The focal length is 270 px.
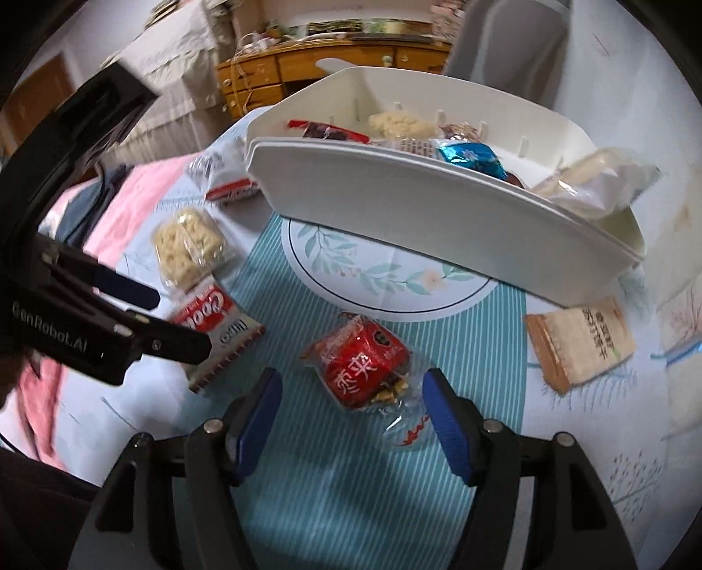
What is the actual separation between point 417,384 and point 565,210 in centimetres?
13.5

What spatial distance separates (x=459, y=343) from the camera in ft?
0.569

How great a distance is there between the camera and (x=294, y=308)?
0.195 meters

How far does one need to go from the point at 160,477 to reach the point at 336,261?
0.615 feet

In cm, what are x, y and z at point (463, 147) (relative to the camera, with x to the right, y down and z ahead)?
(10.9, -15.0, 21.5)

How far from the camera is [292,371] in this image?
0.173m

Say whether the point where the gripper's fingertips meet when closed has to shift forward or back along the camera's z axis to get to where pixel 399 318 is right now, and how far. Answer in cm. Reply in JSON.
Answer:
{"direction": "forward", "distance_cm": 5.7}

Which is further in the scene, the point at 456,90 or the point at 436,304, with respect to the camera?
the point at 456,90

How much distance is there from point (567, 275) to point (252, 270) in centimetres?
25.1

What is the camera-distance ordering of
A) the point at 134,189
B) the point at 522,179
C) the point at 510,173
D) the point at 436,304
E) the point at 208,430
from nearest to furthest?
the point at 208,430 < the point at 436,304 < the point at 510,173 < the point at 522,179 < the point at 134,189

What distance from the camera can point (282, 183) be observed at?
19.9cm

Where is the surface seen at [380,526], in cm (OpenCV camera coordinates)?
(1.7, 13.6, 12.0)

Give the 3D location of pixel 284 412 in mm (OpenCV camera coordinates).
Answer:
(-43, 71, 159)

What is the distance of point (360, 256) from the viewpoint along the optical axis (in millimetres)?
215

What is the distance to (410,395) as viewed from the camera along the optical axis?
145 mm

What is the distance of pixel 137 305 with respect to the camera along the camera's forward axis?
0.516 feet

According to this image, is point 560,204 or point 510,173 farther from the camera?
point 510,173

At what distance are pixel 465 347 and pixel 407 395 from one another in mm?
58

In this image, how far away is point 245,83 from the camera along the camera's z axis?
0.868m

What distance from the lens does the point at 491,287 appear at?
0.193 metres

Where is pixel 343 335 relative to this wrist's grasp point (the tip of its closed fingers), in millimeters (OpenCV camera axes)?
(-6, -17, 23)

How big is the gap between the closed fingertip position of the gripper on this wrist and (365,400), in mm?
26

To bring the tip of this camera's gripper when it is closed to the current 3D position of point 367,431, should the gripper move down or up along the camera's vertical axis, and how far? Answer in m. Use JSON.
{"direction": "down", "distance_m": 0.043}

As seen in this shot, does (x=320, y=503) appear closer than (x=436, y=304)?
Yes

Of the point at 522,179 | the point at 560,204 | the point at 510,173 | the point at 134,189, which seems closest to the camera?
the point at 560,204

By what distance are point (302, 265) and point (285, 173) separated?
76 mm

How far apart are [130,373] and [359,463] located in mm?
210
